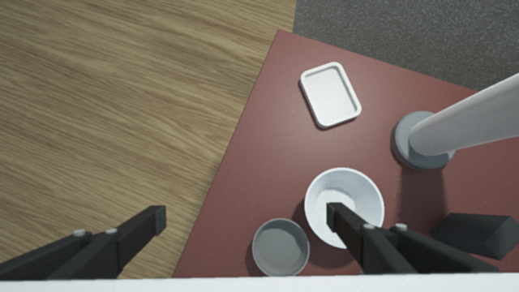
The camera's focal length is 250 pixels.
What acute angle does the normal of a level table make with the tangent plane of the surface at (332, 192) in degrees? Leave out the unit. 90
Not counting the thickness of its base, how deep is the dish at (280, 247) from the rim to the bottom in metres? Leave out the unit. 0.022
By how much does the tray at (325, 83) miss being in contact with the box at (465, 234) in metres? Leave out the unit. 0.195
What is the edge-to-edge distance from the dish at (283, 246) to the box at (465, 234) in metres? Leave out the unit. 0.178
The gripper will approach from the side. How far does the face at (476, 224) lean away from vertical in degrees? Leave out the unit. 0
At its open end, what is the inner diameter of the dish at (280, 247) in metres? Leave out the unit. 0.074
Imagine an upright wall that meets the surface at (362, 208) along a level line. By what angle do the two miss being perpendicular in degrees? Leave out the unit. 65
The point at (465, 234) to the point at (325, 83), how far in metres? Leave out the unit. 0.278
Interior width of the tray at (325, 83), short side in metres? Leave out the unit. 0.061
